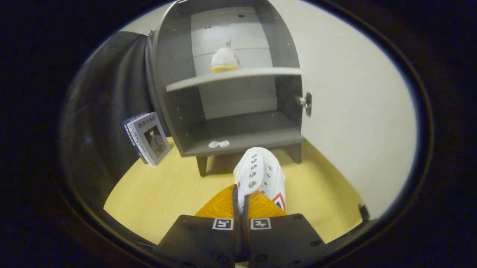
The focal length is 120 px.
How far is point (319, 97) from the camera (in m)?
0.196
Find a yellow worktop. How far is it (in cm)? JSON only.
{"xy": [156, 190], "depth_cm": 32.6}
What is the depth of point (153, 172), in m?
0.416
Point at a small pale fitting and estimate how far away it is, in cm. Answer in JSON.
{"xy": [218, 144], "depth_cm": 33.6}
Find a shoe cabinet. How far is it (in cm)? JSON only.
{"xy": [231, 85], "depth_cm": 49.1}
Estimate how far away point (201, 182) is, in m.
0.368
